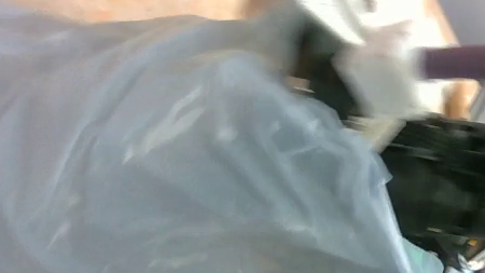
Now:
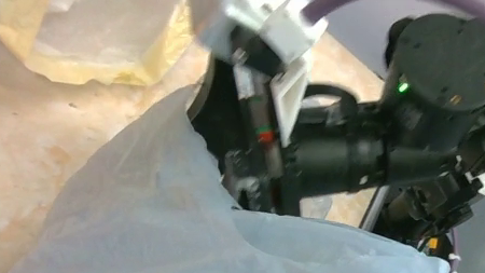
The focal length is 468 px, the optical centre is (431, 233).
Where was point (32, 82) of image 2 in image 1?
out of view
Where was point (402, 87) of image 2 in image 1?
moved
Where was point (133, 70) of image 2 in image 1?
out of view
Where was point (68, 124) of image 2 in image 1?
out of view
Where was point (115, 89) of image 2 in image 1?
out of view
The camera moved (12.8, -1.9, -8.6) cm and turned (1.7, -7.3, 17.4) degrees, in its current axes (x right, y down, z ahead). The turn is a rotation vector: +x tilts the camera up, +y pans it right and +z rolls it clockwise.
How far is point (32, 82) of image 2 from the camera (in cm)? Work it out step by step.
In image 1: out of view, so can't triangulate
Depth ~ 41.8 cm
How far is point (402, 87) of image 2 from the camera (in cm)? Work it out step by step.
In image 1: it moved, so can't triangulate
Depth ~ 23.0 cm
